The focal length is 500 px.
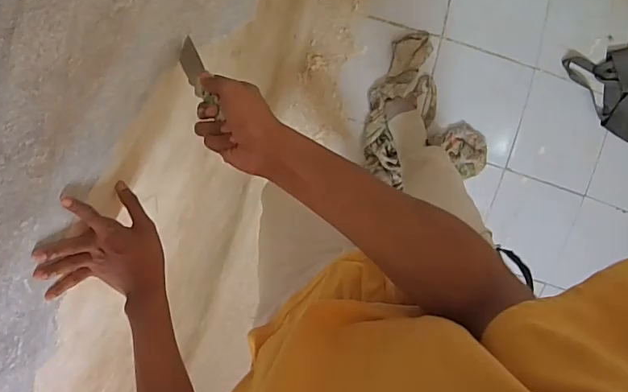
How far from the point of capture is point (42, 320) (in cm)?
50.2

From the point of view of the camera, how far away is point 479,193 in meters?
1.467

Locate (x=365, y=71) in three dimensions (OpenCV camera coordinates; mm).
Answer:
(158, -349, 1396)

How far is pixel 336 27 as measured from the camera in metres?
1.389

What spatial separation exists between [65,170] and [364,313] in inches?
12.82

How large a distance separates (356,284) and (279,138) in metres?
0.189

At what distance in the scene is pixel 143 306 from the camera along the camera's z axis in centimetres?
53.5

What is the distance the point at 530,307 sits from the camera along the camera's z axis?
34.2 centimetres

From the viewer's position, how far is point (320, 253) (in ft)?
2.547

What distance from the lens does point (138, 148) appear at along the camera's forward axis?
58.4cm

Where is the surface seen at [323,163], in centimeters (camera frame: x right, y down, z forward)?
(0.9, -3.0, 46.7)

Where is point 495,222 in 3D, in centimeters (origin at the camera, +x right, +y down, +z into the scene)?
(57.7, 9.2, 148.5)

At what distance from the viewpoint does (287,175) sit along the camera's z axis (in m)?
0.479

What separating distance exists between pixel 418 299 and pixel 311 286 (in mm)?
219

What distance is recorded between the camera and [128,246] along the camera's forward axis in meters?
0.535

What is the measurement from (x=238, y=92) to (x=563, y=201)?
128.7cm
